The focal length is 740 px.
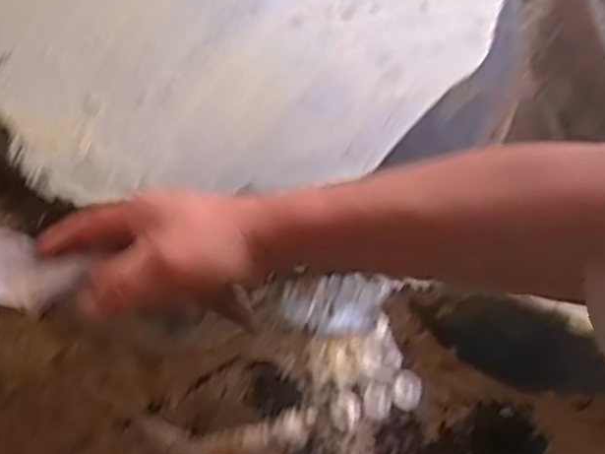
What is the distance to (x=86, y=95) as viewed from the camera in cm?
65.6

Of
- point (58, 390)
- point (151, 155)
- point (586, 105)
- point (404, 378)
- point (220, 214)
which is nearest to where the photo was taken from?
point (220, 214)

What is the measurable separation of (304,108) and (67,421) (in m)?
0.813

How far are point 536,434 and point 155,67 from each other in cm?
112.4

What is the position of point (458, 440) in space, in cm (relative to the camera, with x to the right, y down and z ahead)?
(26.9, 38.0, 149.5)

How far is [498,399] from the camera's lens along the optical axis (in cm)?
151.8

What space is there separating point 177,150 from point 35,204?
13.6 cm

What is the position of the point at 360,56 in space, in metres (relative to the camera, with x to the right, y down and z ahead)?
(0.055, -0.168, 0.741)

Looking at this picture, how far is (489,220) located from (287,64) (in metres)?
0.339

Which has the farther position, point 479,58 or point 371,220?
point 479,58

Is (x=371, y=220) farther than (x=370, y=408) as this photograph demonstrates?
No

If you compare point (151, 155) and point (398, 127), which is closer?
point (151, 155)

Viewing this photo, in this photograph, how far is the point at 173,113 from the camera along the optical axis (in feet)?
2.214

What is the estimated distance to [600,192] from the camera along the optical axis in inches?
17.15

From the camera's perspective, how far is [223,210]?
437 mm

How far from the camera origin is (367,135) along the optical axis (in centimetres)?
71.9

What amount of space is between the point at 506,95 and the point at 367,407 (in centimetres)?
34.8

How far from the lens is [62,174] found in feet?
2.092

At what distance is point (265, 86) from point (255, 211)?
0.995 feet

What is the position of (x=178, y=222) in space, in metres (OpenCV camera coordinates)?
(-0.072, -0.003, 0.429)

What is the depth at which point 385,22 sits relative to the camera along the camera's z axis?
0.765m

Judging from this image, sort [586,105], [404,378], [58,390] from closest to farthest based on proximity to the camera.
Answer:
[404,378]
[586,105]
[58,390]

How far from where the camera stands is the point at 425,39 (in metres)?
0.779
